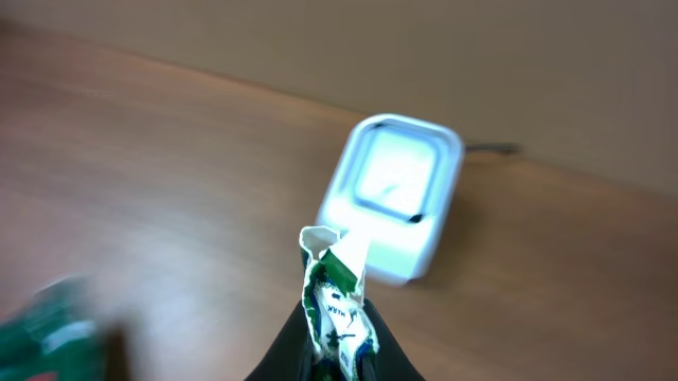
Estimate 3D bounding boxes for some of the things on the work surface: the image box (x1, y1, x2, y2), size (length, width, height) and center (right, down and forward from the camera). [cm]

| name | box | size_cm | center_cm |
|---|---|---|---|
| white plastic container | [317, 114, 464, 284] | [11.5, 10.0, 9.0] | [4.7, 0.8, 31.7] |

